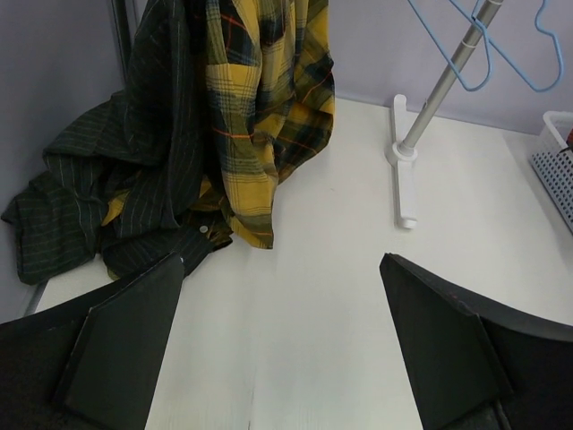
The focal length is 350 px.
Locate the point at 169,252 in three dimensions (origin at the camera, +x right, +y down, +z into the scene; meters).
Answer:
(-0.162, 0.046, 0.478)

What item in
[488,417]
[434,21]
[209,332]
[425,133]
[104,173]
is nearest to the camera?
[488,417]

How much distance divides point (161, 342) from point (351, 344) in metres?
0.413

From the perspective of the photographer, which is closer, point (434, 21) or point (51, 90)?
point (51, 90)

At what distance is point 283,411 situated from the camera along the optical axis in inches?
16.90

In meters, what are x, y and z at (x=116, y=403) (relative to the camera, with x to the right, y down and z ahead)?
(-0.046, 0.050, 0.093)

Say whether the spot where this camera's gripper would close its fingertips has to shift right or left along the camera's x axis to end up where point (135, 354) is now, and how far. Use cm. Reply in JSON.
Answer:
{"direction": "left", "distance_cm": 4.4}

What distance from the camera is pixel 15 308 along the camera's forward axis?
43.4cm

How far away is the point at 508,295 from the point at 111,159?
65.0cm

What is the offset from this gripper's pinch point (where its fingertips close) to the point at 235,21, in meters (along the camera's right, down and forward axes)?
(-0.041, -0.180, 0.134)

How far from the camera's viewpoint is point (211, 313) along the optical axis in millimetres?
478

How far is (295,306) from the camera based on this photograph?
19.94 inches

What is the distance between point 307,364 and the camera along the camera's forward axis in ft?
1.530

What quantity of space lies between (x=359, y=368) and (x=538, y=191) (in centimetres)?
59.5

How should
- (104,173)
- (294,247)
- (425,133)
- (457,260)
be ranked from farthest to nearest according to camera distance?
(425,133), (457,260), (294,247), (104,173)

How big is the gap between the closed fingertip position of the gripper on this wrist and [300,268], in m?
0.398

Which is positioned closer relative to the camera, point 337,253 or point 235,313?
point 235,313

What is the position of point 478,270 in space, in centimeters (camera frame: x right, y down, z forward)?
(33.3, 9.2, 60.5)

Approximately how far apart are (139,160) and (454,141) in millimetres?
695

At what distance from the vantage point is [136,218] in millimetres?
435

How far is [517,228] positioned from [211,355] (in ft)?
2.020

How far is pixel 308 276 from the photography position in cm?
53.8

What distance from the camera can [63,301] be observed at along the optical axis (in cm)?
44.9

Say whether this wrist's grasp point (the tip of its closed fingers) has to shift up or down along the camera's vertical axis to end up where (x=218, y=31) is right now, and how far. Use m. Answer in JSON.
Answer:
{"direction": "up", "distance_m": 0.162}

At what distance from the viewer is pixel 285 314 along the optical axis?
1.634ft

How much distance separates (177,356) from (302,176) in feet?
1.201
